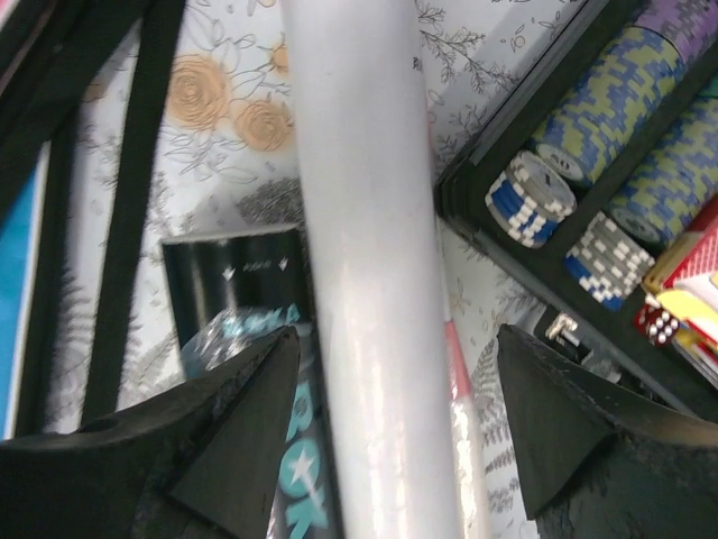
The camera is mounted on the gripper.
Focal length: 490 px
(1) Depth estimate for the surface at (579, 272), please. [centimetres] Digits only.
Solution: 22.8
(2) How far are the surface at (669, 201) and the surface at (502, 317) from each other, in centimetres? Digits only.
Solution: 11.4
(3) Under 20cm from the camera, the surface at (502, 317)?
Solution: No.
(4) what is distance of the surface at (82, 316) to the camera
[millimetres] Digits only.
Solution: 283
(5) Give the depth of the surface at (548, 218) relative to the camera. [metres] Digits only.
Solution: 0.225
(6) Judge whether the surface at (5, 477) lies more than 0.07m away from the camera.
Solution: No.
